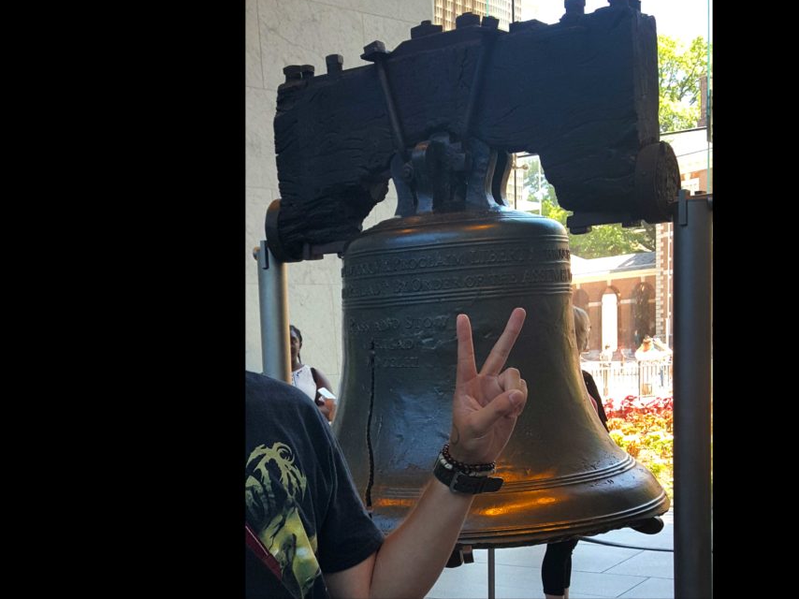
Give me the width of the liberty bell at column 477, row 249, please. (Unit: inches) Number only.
63

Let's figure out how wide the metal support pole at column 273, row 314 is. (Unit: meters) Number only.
0.10

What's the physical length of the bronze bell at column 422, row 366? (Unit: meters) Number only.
1.24

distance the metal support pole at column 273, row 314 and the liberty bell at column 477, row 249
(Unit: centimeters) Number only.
89

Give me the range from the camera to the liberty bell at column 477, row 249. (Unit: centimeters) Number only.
440

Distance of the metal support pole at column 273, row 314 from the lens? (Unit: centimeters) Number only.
493

